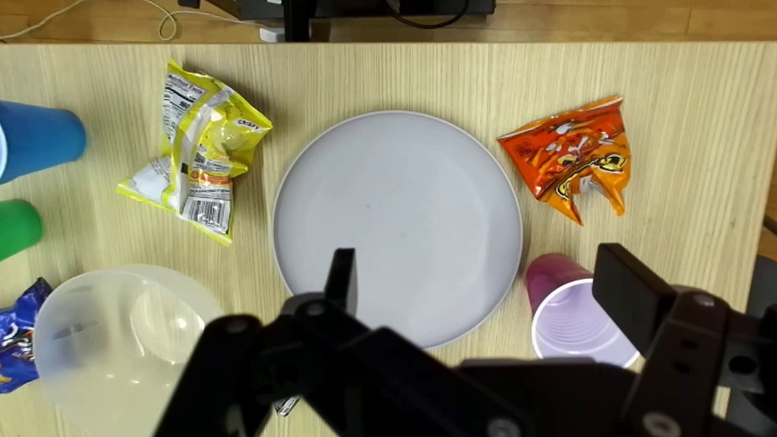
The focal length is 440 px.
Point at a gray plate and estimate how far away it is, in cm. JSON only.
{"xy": [394, 213], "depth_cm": 47.4}
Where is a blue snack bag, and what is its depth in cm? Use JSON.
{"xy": [19, 346], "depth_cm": 49.9}
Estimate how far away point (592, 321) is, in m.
0.437
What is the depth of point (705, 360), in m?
0.083
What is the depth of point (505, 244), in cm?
46.7
